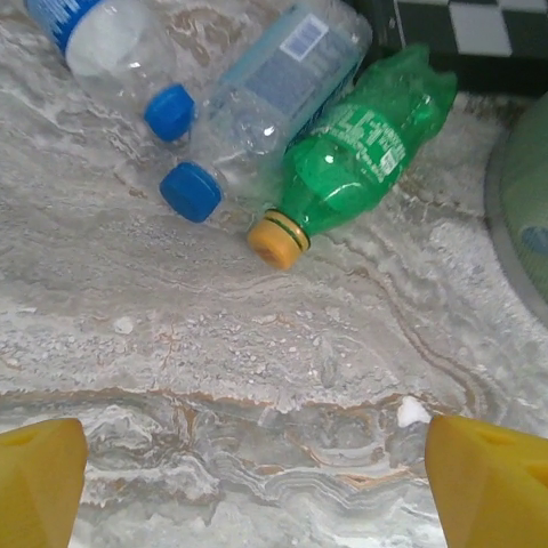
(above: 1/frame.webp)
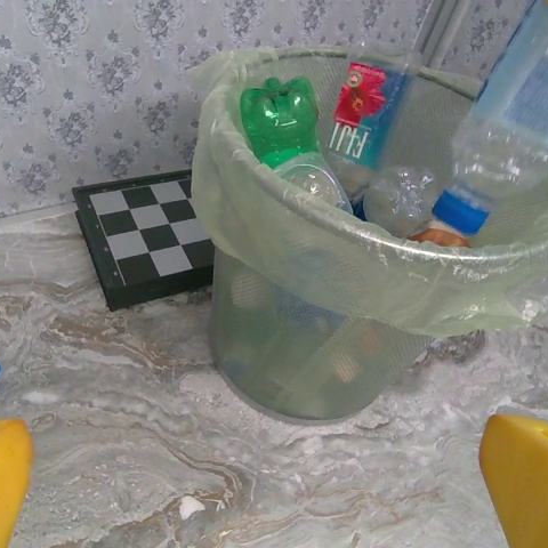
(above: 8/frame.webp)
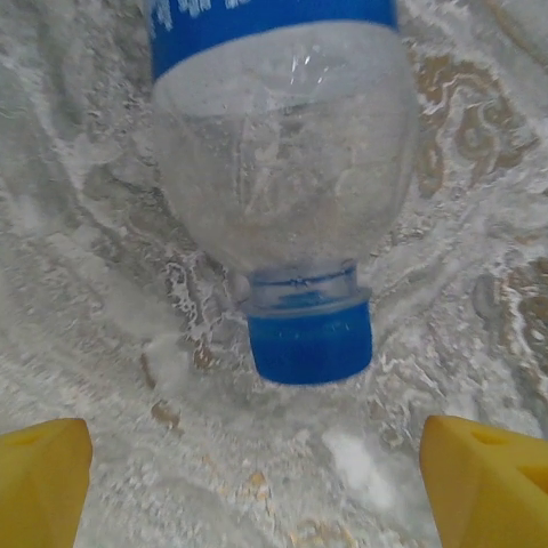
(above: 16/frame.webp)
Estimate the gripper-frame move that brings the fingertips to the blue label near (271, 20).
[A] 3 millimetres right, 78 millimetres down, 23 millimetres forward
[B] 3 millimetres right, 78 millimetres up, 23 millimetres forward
B
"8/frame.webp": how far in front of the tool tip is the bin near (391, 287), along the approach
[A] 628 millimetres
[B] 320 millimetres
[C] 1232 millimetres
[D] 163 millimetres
D
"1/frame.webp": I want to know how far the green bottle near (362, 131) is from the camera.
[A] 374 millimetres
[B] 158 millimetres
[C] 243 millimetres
C
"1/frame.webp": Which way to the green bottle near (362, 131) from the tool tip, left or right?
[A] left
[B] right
B
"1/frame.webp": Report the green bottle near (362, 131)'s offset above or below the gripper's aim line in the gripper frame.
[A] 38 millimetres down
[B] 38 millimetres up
B
